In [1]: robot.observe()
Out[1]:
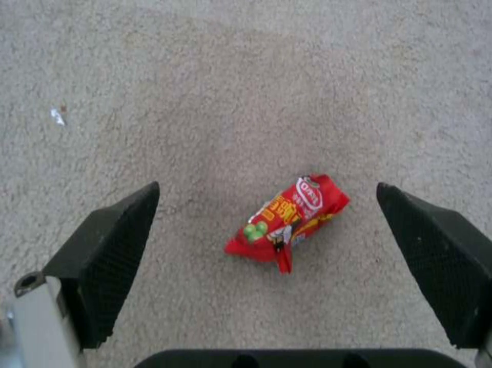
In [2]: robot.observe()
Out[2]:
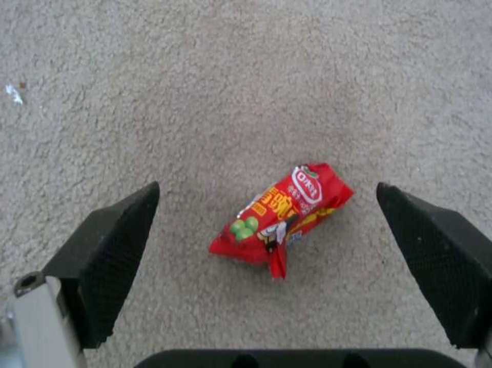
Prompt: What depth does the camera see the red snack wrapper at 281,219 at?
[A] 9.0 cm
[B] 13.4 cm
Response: [B] 13.4 cm

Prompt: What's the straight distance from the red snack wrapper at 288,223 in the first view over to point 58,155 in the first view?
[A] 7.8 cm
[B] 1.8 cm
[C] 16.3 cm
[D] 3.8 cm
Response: [C] 16.3 cm

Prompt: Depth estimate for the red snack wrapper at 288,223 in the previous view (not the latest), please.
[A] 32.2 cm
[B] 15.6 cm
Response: [B] 15.6 cm

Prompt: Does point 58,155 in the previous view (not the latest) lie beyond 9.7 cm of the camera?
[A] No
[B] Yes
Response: [B] Yes

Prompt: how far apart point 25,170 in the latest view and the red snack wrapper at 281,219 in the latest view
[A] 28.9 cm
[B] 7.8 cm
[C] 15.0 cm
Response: [C] 15.0 cm

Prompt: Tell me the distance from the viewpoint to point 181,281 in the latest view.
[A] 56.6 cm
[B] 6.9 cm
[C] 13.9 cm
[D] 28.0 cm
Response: [C] 13.9 cm

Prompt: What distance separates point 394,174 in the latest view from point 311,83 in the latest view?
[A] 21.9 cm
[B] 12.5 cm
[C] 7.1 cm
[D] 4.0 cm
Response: [C] 7.1 cm

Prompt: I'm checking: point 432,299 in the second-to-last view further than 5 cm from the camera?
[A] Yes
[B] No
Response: [A] Yes

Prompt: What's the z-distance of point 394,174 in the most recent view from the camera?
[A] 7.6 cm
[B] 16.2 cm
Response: [B] 16.2 cm

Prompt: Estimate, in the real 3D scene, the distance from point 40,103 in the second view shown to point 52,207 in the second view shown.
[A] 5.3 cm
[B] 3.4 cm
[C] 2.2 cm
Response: [A] 5.3 cm

